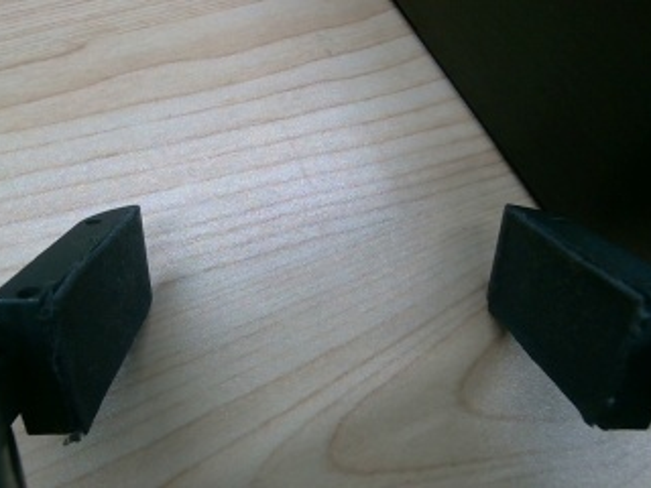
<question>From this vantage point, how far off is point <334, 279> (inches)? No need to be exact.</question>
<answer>4 inches</answer>
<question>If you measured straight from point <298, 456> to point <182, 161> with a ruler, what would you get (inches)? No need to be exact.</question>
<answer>3 inches</answer>
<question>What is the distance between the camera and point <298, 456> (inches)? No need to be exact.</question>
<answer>3 inches</answer>
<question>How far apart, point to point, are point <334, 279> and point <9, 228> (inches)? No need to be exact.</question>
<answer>3 inches</answer>
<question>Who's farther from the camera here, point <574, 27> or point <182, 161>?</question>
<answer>point <182, 161></answer>
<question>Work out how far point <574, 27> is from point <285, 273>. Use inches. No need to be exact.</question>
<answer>3 inches</answer>
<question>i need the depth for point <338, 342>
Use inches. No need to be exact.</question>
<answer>4 inches</answer>
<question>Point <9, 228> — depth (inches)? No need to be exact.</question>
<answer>4 inches</answer>
